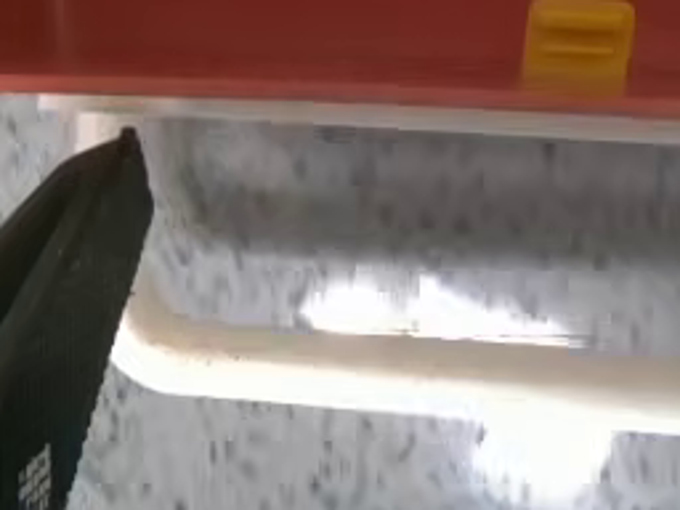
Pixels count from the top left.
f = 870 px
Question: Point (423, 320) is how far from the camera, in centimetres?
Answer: That's 18.2 centimetres.

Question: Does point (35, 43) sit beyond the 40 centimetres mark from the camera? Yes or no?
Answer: No.

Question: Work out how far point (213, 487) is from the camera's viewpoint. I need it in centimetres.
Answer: I'd estimate 20.1 centimetres.

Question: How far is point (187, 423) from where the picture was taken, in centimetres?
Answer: About 19.7 centimetres from the camera.

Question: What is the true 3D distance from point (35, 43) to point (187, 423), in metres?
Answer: Close to 0.088 metres.

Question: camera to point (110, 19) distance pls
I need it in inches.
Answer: 6.4 inches or so.

